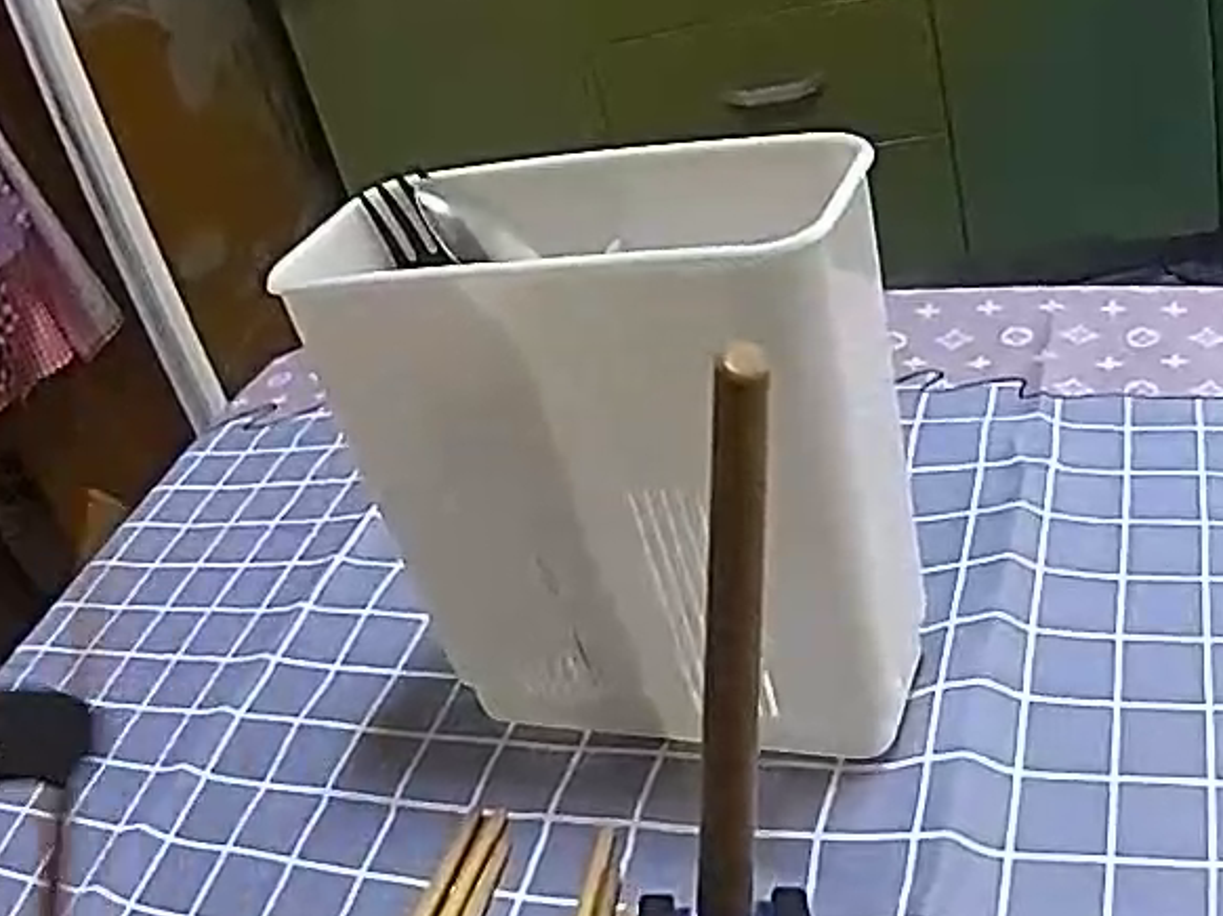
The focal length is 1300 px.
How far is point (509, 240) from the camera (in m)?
0.33
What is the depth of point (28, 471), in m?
1.48
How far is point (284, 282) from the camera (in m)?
0.30
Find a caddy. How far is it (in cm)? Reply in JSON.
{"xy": [648, 423], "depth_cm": 28.9}
